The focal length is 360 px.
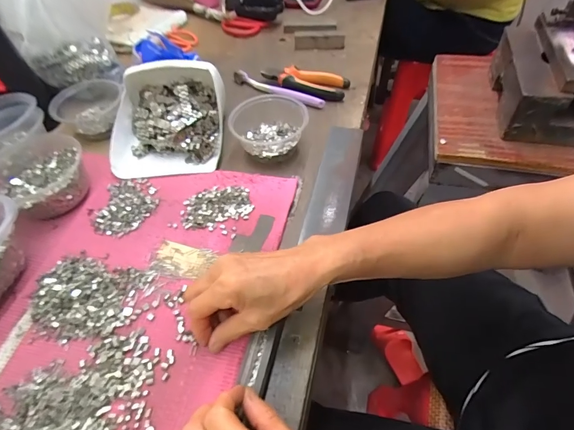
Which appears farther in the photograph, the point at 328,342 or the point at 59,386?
the point at 328,342

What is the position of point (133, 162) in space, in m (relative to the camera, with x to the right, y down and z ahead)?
(-0.217, -0.074, 0.502)

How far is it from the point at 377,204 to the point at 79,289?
1.543ft

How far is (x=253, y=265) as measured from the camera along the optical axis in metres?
0.301

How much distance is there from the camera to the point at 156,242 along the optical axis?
41.7 cm

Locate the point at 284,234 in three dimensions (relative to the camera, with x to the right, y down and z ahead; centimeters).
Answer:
(-0.3, 2.3, 42.9)

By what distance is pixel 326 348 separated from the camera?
0.998 metres

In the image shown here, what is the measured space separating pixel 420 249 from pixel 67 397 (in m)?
0.341

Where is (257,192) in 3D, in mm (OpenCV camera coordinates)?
(-38, -29, 452)

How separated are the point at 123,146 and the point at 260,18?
0.444 meters

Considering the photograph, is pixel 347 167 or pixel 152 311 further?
pixel 347 167

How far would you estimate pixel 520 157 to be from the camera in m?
0.526

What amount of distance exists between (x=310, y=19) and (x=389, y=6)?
339 millimetres

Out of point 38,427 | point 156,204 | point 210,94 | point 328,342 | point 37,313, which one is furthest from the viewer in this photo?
point 328,342

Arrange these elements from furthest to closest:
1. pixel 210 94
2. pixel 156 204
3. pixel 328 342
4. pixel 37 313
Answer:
pixel 328 342, pixel 210 94, pixel 156 204, pixel 37 313

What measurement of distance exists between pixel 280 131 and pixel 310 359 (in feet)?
1.048

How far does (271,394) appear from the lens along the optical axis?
324 millimetres

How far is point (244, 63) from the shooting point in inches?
26.99

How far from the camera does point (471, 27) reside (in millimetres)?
996

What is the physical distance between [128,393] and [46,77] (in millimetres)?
532

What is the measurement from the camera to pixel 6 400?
0.318m

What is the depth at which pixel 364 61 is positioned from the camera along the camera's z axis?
68.0 centimetres

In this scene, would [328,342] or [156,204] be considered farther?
[328,342]
